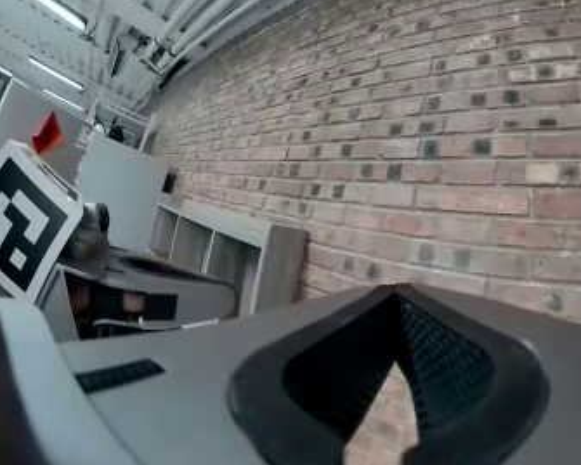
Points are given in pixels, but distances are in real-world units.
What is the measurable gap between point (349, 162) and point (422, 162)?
8.32 inches

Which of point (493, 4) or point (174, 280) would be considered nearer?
point (174, 280)

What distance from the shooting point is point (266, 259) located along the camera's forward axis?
0.66m

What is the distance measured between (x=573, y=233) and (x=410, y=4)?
2.745 ft

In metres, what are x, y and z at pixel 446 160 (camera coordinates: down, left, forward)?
(-0.142, -0.320, 0.468)

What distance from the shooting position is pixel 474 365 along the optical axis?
0.06m

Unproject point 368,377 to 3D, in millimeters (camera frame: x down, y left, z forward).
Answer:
(58, -26, 101)

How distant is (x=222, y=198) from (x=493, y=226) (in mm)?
1017

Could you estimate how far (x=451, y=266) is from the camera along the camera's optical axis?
17.61 inches

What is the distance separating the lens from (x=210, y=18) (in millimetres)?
1477

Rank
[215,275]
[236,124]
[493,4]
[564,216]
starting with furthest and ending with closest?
[236,124] → [215,275] → [493,4] → [564,216]

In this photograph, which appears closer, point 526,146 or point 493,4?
point 526,146

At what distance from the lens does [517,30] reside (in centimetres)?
32.9

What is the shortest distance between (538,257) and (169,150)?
2257 mm

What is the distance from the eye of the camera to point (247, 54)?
54.99 inches

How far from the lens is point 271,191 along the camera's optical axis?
2.981 ft

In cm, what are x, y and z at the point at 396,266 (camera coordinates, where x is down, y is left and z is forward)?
(8.0, -21.7, 54.0)

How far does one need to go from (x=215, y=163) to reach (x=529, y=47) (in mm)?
1308

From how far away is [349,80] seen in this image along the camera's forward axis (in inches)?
28.44

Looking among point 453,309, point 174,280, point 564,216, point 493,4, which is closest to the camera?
point 453,309

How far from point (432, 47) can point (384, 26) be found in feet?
0.80

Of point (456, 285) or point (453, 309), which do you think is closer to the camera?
point (453, 309)

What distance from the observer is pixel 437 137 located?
0.48 meters
